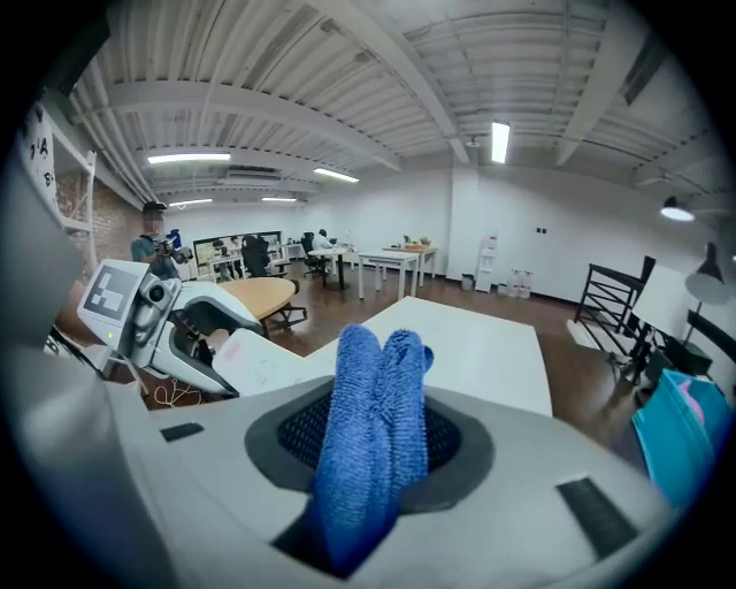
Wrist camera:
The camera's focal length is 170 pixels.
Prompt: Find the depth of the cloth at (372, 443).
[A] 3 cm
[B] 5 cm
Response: [B]

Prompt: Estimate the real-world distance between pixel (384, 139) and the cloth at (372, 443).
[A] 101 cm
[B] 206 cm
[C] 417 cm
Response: [C]

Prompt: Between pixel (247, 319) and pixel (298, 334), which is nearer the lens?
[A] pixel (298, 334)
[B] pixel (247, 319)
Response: [B]

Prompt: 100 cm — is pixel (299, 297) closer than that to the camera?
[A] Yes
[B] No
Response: [B]

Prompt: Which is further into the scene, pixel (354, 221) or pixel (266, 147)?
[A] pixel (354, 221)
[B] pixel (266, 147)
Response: [A]

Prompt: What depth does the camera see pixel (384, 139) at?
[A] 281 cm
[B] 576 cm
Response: [A]

